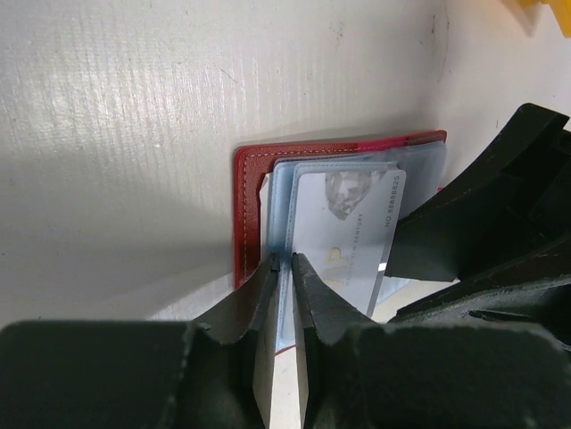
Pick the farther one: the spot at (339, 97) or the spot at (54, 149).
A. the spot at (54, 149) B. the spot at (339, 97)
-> B
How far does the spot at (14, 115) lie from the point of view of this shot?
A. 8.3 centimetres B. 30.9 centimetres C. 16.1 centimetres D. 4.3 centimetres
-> A
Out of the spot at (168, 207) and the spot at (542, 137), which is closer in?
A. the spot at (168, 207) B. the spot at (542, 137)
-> A
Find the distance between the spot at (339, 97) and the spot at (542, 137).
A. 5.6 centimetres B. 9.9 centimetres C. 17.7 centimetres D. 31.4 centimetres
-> B
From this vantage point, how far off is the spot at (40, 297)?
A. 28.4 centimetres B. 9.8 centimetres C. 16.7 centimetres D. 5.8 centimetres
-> B
